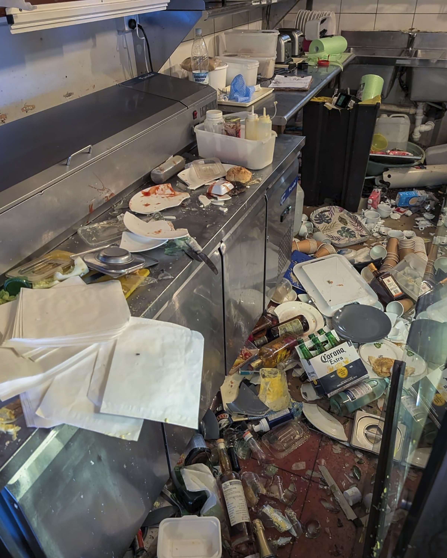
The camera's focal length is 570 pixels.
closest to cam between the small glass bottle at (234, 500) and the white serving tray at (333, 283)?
That would be the small glass bottle.

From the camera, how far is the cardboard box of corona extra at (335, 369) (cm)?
About 190.2 cm from the camera.

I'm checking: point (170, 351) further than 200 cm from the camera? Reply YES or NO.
NO.

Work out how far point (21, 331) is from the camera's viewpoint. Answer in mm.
Approximately 1186 mm.

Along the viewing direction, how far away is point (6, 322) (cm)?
Roughly 122.2 cm from the viewpoint.

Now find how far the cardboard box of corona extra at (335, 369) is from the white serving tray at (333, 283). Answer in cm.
Around 51.1 cm, point to point.

